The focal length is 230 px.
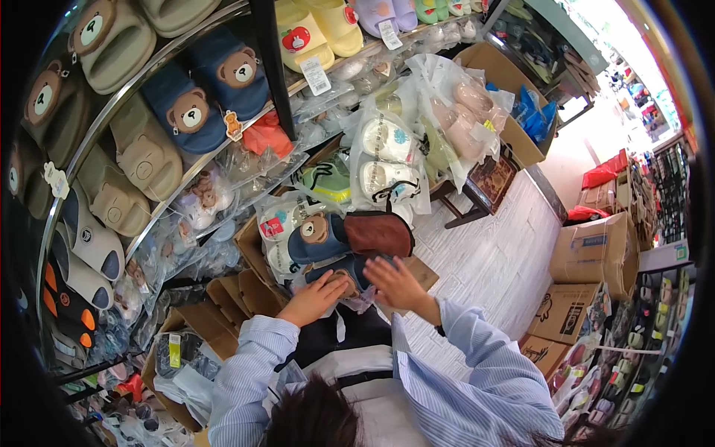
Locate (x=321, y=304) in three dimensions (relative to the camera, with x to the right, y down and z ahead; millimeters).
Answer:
(-73, 202, 457)

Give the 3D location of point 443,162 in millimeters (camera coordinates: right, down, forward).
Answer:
(275, -149, 676)

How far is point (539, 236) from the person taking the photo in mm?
1533

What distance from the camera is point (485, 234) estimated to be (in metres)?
1.478

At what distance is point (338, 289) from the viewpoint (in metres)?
0.480

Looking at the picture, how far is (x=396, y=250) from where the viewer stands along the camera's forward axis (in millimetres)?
533

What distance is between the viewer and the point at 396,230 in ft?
1.784

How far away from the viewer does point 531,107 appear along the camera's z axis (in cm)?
110.2

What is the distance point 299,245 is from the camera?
1.807ft

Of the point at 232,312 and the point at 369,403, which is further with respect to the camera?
the point at 232,312

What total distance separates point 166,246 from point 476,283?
1.720 metres

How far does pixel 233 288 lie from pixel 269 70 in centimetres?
89.3

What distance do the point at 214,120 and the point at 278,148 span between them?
19.8 centimetres

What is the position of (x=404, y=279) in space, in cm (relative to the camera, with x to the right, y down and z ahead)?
(10.7, 15.4, 48.4)

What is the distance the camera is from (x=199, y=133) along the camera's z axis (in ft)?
1.127

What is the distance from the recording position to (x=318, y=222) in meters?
0.525

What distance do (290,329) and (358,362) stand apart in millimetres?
145

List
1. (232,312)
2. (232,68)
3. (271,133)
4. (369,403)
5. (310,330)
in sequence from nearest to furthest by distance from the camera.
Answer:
1. (369,403)
2. (232,68)
3. (271,133)
4. (310,330)
5. (232,312)

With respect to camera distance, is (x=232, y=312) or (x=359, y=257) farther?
(x=232, y=312)

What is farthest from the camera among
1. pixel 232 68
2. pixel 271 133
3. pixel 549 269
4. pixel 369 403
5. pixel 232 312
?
pixel 549 269

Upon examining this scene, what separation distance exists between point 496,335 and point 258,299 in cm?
98.2

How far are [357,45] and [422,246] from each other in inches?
46.73

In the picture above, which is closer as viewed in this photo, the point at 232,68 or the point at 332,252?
the point at 232,68
